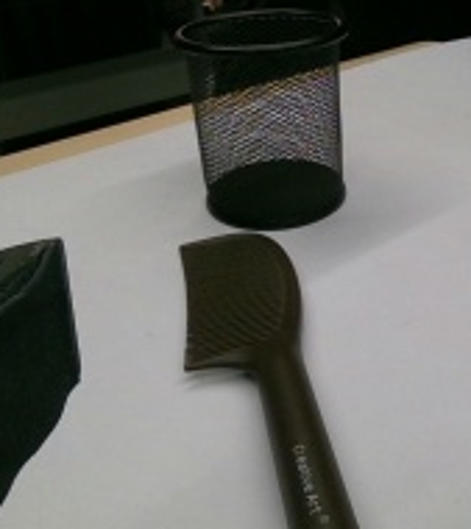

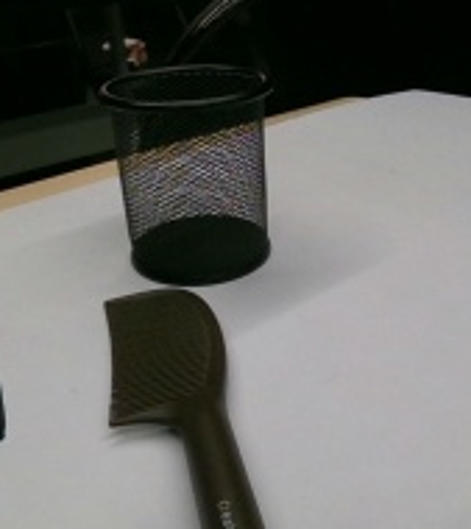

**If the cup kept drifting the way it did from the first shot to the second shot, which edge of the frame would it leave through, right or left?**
left

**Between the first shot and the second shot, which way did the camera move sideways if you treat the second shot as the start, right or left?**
left

